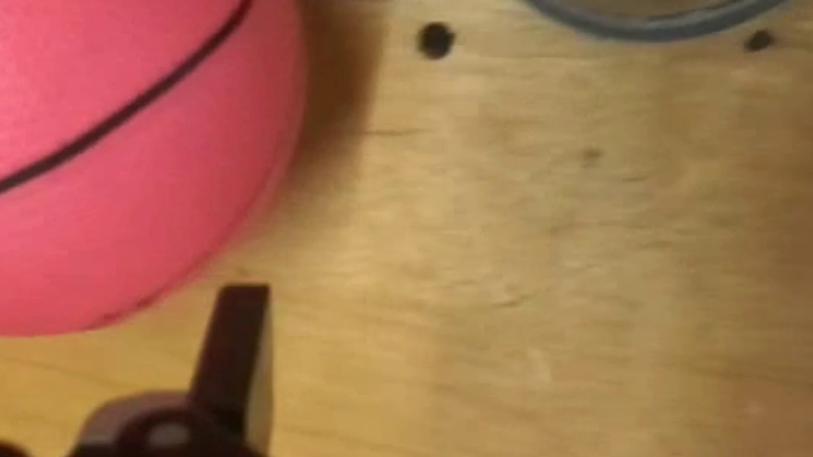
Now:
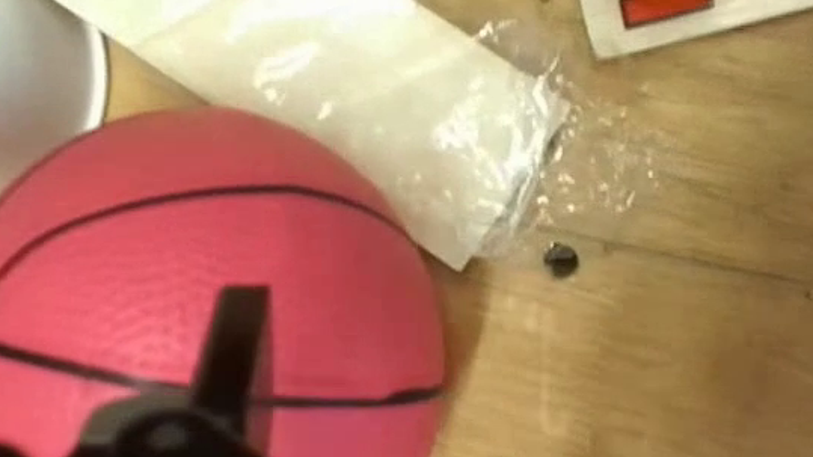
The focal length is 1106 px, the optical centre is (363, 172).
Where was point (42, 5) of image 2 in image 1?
out of view
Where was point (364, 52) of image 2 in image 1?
out of view
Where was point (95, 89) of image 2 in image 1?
out of view
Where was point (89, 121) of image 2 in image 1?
out of view
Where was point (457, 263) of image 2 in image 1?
out of view
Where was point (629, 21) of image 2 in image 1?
out of view
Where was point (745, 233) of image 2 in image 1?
out of view
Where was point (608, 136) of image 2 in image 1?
out of view
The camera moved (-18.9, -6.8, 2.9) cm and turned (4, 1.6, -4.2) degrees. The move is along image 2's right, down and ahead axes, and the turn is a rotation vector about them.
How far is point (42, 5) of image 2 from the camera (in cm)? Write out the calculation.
Match in image 1: out of view, so can't triangulate
Depth ≈ 30.9 cm
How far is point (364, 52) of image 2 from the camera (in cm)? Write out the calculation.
Match in image 1: out of view, so can't triangulate
Depth ≈ 28.3 cm
